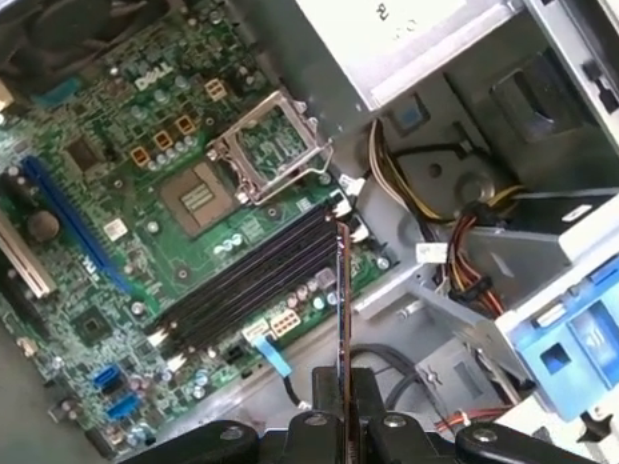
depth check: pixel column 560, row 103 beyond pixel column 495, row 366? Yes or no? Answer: No
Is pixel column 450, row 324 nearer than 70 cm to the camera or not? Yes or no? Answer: Yes
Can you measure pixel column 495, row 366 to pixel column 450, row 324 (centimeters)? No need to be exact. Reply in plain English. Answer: Estimated: 5 cm.
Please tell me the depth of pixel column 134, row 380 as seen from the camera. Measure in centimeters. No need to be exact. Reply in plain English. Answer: The depth is 36 cm.
